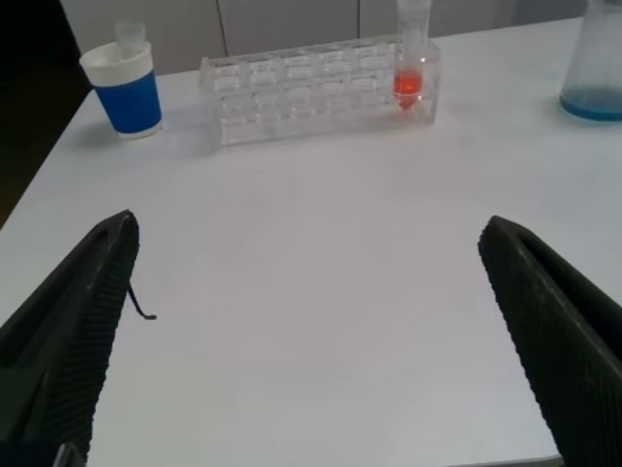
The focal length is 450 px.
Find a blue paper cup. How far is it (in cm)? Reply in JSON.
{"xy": [122, 77], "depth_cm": 47.3}
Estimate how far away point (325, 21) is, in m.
1.289
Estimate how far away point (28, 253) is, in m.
0.396
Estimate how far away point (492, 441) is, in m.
0.234
